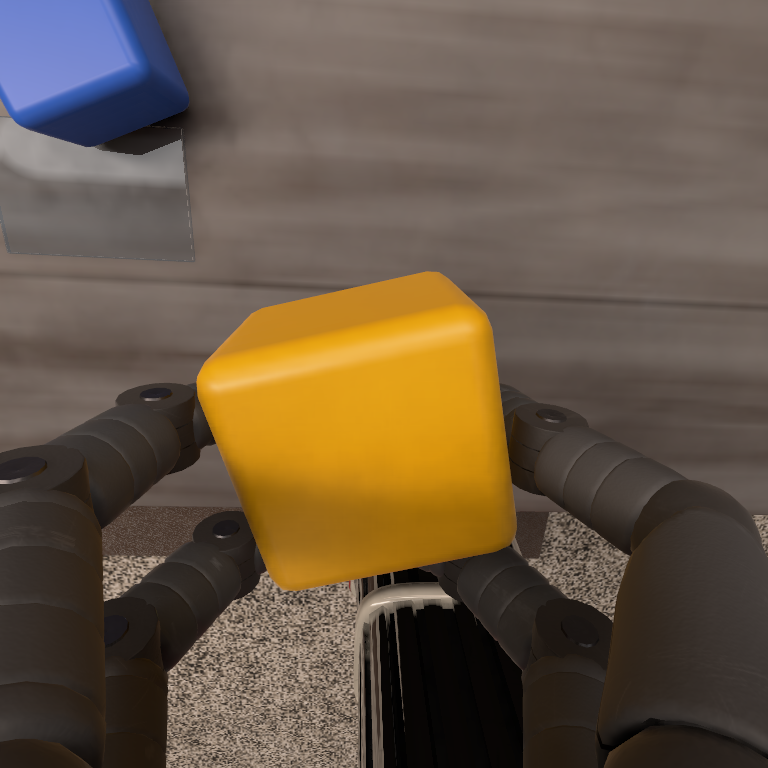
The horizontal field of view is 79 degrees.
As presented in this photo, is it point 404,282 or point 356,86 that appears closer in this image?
point 404,282

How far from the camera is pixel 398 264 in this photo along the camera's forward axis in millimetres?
240

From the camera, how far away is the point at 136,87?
16.7 centimetres

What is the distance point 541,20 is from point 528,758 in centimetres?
26.2

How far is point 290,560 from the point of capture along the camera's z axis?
9.3 cm

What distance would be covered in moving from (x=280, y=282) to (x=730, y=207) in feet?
0.773

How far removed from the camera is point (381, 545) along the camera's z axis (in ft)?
0.305

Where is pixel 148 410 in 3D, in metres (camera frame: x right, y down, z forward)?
(-0.049, 0.005, 0.096)

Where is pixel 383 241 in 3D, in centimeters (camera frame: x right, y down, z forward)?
(0.0, -7.3, 23.6)

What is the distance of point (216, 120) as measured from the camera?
0.213 m

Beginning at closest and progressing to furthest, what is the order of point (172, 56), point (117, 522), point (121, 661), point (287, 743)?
point (121, 661)
point (172, 56)
point (117, 522)
point (287, 743)

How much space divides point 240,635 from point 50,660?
1583 millimetres

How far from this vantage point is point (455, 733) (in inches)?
16.97

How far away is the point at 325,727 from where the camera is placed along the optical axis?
1558 millimetres

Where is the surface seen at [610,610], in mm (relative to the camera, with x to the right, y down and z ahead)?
(701, 701, 1429)

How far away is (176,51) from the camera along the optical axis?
0.203 meters

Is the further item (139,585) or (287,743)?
(287,743)

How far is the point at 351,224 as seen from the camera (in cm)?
23.2

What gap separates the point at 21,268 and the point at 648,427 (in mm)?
358

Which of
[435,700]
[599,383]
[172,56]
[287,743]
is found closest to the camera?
[172,56]

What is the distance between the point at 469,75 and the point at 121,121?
0.153 metres

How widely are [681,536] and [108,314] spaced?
0.864 feet

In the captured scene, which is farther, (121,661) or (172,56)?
(172,56)
